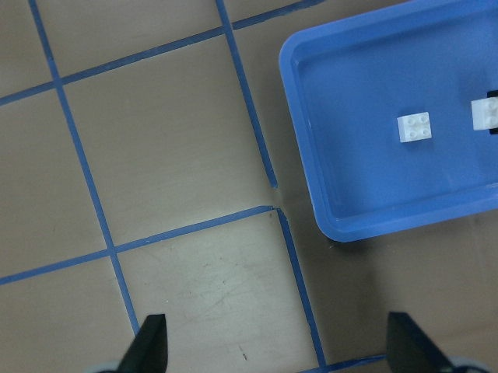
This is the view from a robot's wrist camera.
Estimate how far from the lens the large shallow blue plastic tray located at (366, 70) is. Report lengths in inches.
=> 18 inches
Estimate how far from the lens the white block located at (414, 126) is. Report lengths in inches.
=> 18 inches
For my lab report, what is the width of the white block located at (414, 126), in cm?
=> 4 centimetres
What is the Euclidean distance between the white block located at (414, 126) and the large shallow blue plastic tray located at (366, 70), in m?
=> 0.09 metres
